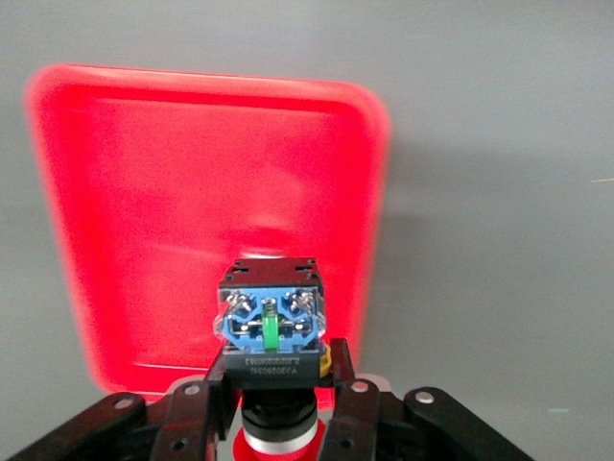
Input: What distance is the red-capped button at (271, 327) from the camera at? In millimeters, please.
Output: 122
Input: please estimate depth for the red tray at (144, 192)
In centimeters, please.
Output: 33.3
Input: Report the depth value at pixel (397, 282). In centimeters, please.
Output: 37.0
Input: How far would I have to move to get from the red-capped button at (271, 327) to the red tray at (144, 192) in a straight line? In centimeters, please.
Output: 26.0
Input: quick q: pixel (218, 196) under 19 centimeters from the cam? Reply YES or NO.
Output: NO.
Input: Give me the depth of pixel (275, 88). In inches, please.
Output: 11.2
